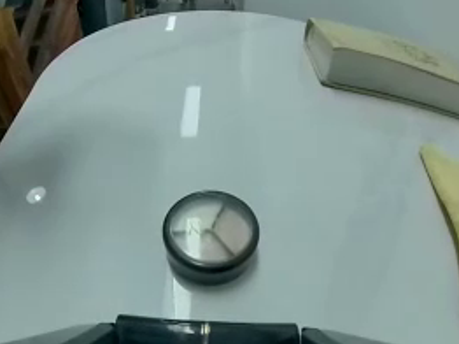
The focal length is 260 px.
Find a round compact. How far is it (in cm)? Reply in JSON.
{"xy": [211, 234], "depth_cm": 13.2}
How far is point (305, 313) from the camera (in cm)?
12.2
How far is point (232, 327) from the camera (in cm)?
10.4
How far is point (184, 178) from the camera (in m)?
0.18
